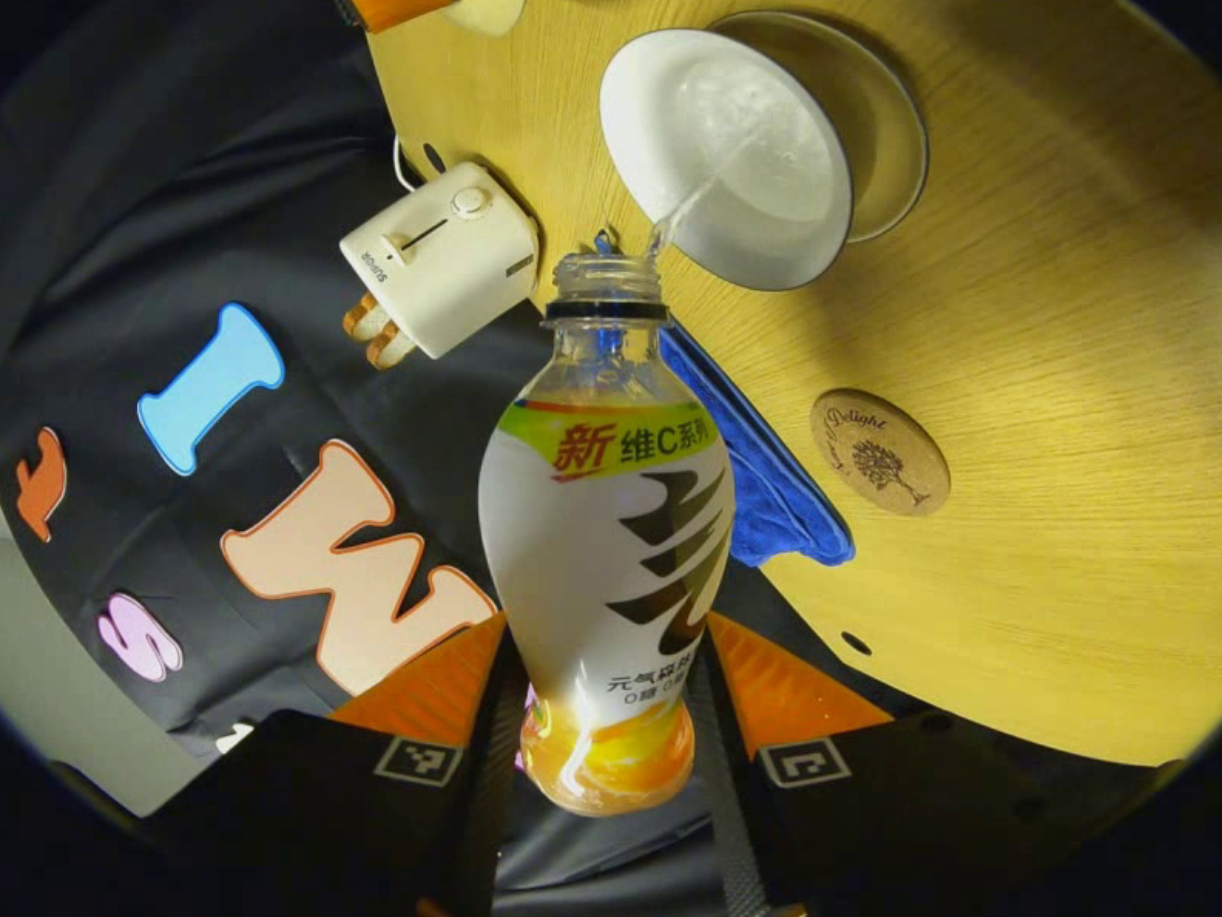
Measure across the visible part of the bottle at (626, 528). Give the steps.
Actual span ≈ 5.3 cm
Edge pixels: (488, 553), (735, 509)
Span in pixels = √((735 − 488)² + (553 − 509)²) = 251 px
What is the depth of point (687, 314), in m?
0.328
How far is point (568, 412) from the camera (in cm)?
9.6
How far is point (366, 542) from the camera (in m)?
0.616
